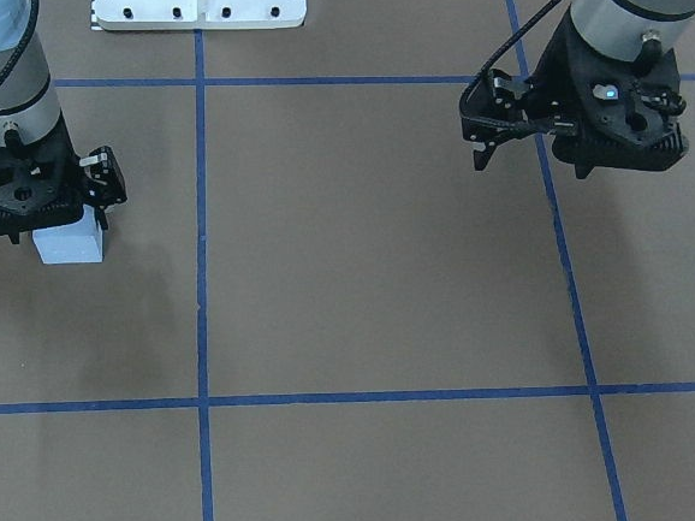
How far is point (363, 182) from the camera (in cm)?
94.9
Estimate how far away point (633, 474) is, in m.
0.821
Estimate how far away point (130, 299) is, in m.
0.877
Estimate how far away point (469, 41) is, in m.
1.048
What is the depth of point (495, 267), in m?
0.916
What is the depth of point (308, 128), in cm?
97.6
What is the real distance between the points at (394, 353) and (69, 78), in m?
0.505
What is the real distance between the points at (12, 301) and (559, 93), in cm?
56.9
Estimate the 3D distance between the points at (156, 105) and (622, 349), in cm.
58.7
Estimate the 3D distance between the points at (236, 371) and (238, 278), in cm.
10.6
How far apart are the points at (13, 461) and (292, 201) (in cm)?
40.4
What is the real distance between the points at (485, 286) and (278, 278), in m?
0.226
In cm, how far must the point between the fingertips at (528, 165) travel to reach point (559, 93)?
13.1
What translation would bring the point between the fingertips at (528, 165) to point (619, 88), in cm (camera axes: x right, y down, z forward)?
0.7, -2.5, -17.2
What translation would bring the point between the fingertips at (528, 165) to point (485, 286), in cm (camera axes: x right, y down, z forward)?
0.7, 10.5, 16.9
